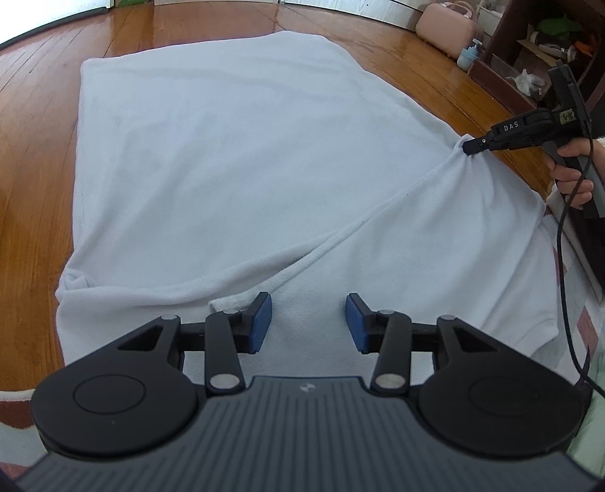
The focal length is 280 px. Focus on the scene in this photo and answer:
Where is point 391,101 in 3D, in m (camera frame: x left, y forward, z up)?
(-0.136, 0.398, 0.225)

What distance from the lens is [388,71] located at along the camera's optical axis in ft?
1.658

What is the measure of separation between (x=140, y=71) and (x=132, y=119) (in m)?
0.141

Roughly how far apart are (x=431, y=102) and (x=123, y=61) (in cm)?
57.0

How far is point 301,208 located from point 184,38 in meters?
0.472

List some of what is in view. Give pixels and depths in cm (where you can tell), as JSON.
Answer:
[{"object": "pink case", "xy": [446, 28], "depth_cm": 83.9}, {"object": "small blue bottle", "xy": [469, 52], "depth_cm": 78.4}, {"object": "red-and-white rug", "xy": [14, 401]}, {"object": "large pale white garment", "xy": [226, 170], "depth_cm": 23.0}, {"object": "wooden floor", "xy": [38, 151]}, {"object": "dark wooden shelf", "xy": [502, 86], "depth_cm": 67.5}]

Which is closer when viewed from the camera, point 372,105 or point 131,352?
point 131,352

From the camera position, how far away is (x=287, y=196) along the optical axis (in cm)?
22.8

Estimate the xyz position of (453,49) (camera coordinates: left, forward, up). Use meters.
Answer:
(-0.622, 0.857, 0.813)

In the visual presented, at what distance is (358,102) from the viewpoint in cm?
36.2

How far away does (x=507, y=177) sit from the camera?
32.7 centimetres

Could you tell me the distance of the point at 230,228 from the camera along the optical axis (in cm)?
20.0

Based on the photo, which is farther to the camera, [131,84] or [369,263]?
[131,84]

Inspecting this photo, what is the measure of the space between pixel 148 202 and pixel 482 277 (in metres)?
0.284

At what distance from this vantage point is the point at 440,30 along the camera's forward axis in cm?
86.5

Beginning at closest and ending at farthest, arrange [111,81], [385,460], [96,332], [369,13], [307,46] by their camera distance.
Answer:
[385,460] < [96,332] < [111,81] < [307,46] < [369,13]

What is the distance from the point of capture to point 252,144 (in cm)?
25.6

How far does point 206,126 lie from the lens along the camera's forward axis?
0.256 m
